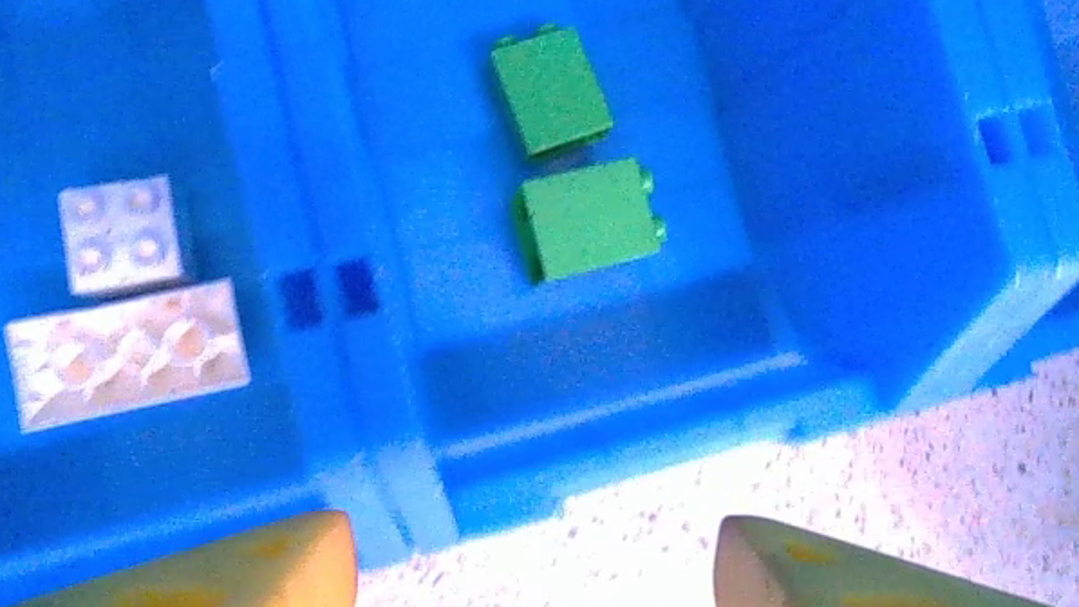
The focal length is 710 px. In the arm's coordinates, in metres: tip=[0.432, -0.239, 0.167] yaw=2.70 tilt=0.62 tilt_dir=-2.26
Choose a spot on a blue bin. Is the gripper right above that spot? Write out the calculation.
Blue bin: at (335, 223)
Going straight down, the gripper lands at: (468, 458)
Offset right in the picture ≈ -0.031 m
Offset up in the picture ≈ 0.053 m
Picture right, in the arm's axes = (cos(yaw), sin(yaw)) = (cos(2.70), sin(2.70)) = (-0.904, 0.427)
Picture up, in the arm's axes = (-sin(yaw), cos(yaw)) = (-0.427, -0.904)
Move = offset right × picture right + offset up × picture up = -0.031 × (-0.904, 0.427) + 0.053 × (-0.427, -0.904) = (0.005, -0.061) m
Goal = tip + move = (0.432, -0.239) + (0.005, -0.061) = (0.437, -0.300) m
Distance to move = √(0.005² + (-0.061)²) = 0.061 m
Lined up (within 0.02 m)? 0.061 ≥ 0.02, so no
